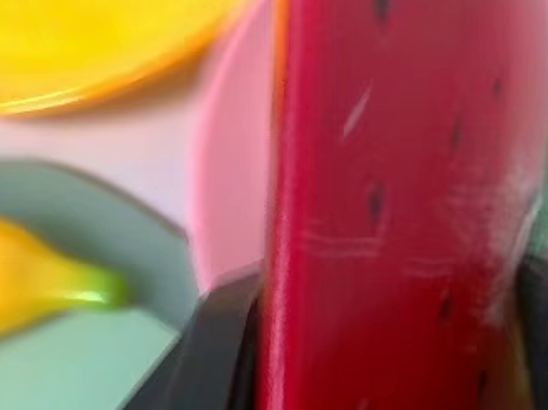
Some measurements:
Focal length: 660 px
Which has more distance from the camera: the point at (133,329) or the point at (452,307)? Reply in plain English.
Answer: It would be the point at (133,329).
The point at (469,67) is how far from the camera? Reply in plain English.
Answer: 7.3 cm from the camera.
depth check: the point at (449,55) beyond the point at (173,50)? Yes or no?
Answer: No.
Identify the one closer to the camera: the point at (508,357) or the point at (135,276). Reply in plain English.
Answer: The point at (508,357) is nearer the lens.
Report the point-to-point distance between the point at (133,329) and the point at (452,307). Reply in plain English.
Answer: Just about 12.8 cm.
